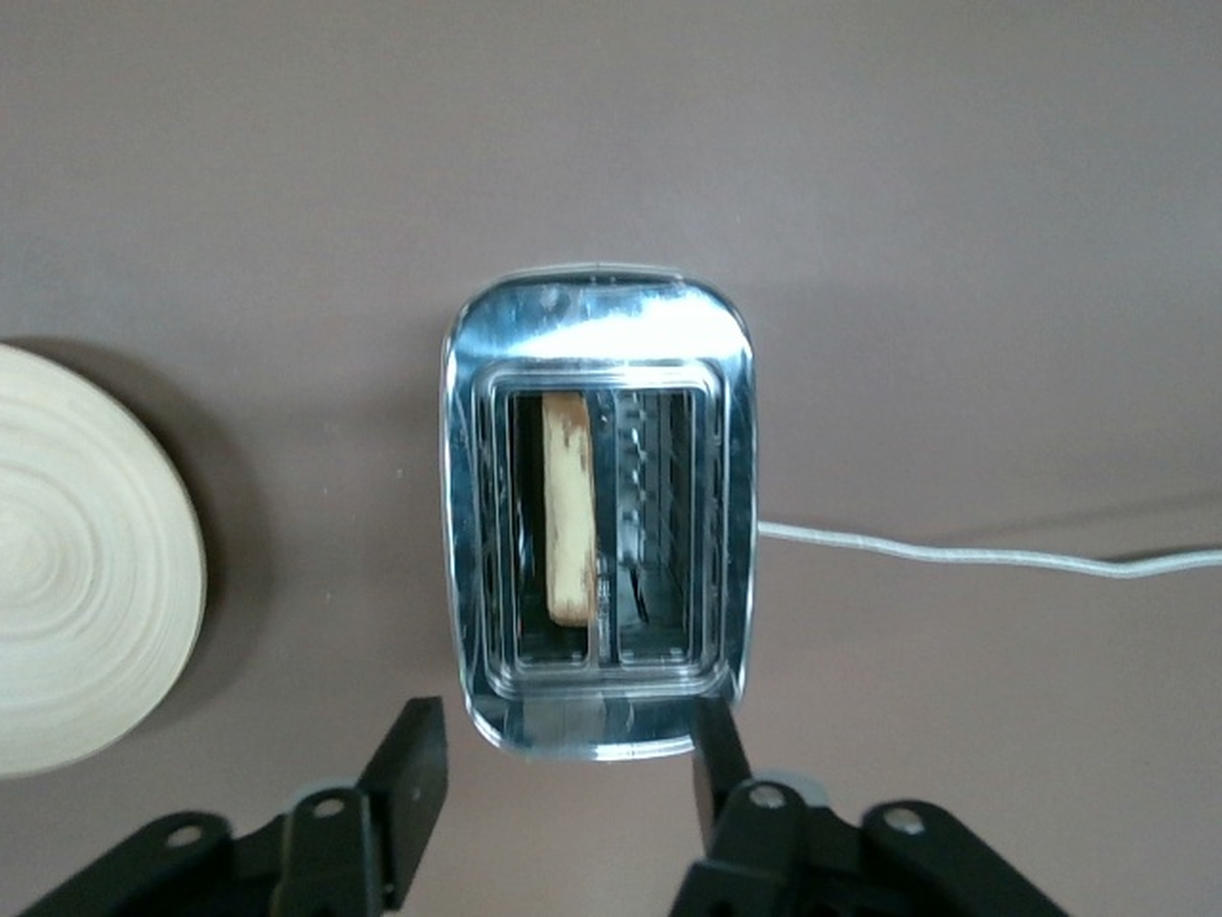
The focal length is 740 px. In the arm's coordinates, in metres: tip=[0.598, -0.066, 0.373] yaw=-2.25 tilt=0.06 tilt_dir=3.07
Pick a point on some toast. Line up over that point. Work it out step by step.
Toast: pixel (568, 505)
Where the gripper would land: (574, 523)
Gap right in the picture ≈ -0.002 m
Gap up in the picture ≈ 0.009 m
Picture right, in the arm's axes = (cos(yaw), sin(yaw)) = (cos(-2.25), sin(-2.25)) = (-0.628, -0.778)
Picture up, in the arm's axes = (-sin(yaw), cos(yaw)) = (0.778, -0.628)
Move = gap right · picture right + gap up · picture up = -0.002 · (-0.628, -0.778) + 0.009 · (0.778, -0.628) = (0.008, -0.004) m
Target = tip + move = (0.598, -0.066) + (0.008, -0.004) = (0.606, -0.070) m
Length of the move = √(0.008² + (-0.004)²) = 0.009 m
Already lined up (within 0.02 m)? 0.009 < 0.02, so yes
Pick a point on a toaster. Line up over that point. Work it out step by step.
Toaster: pixel (583, 721)
Where the gripper would land: (574, 523)
Gap right in the picture ≈ 0.003 m
Gap up in the picture ≈ -0.107 m
Picture right, in the arm's axes = (cos(yaw), sin(yaw)) = (cos(-2.25), sin(-2.25)) = (-0.628, -0.778)
Picture up, in the arm's axes = (-sin(yaw), cos(yaw)) = (0.778, -0.628)
Move = gap right · picture right + gap up · picture up = 0.003 · (-0.628, -0.778) + (-0.107) · (0.778, -0.628) = (-0.085, 0.065) m
Target = tip + move = (0.598, -0.066) + (-0.085, 0.065) = (0.513, -0.001) m
Length of the move = √((-0.085)² + 0.065²) = 0.107 m
Already lined up (within 0.02 m)? 0.107 ≥ 0.02, so no
